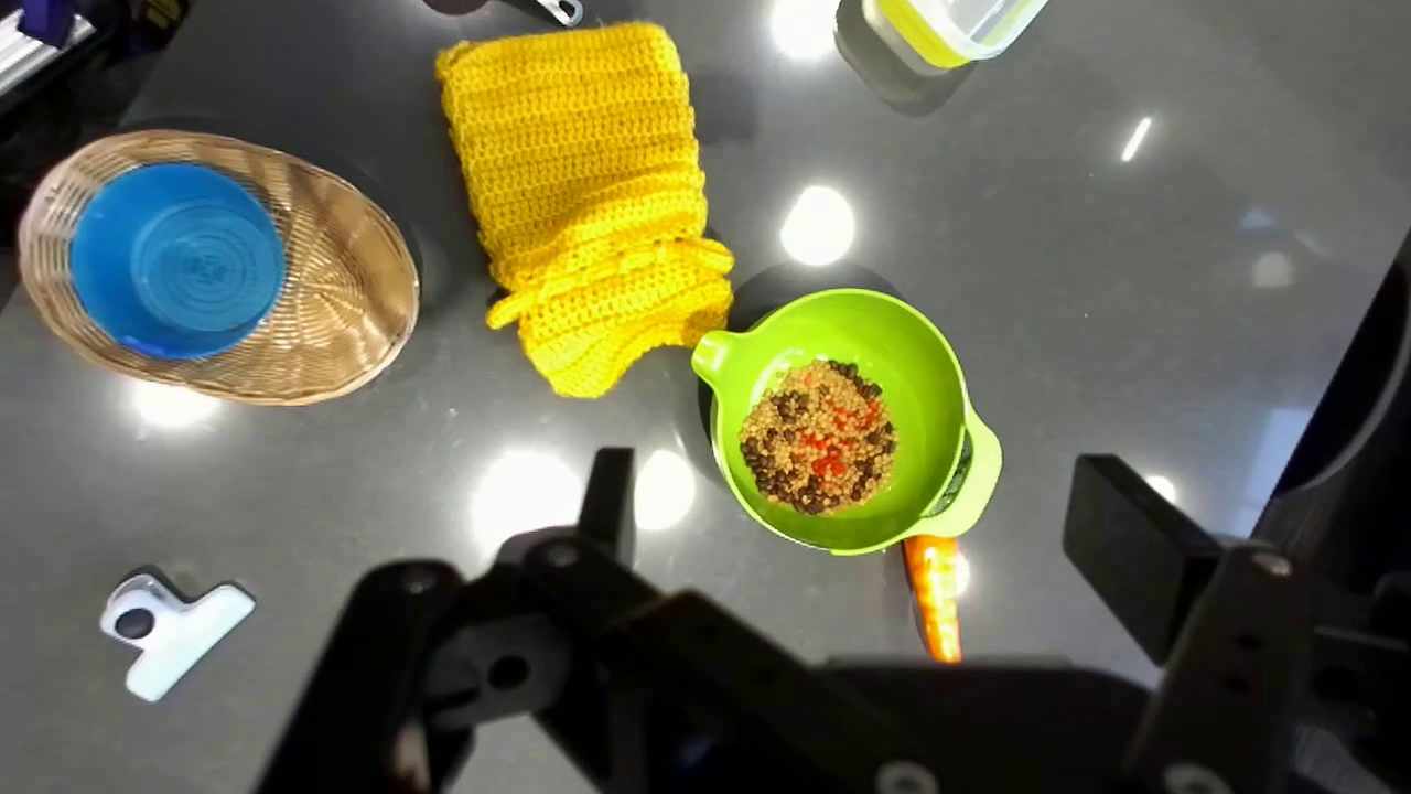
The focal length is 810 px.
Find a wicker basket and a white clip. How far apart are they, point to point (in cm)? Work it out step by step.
Wicker basket: at (336, 314), depth ≈ 56.5 cm
White clip: at (182, 633), depth ≈ 54.2 cm
Offset in the image plane ≈ 23.5 cm
Depth offset = 56.5 - 54.2 = 2.3 cm
Total distance = sqrt(offset in the image plane^2 + depth offset^2) = sqrt(23.5^2 + 2.3^2) = 23.6 cm
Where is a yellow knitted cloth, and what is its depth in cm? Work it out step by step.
Location: (584, 178)
Opposite edges: (478, 231), (705, 183)
Size in the image = sqrt((705 - 478)^2 + (231 - 183)^2) = 232 px
Physical size ≈ 17.0 cm
Distance = focal length * physical size / size in the image = 810 * 17.0 / 232 = 59.4 cm
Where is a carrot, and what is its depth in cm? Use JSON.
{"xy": [936, 600], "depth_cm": 66.0}
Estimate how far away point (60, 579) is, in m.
0.542
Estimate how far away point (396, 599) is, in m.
0.103
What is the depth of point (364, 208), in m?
0.530
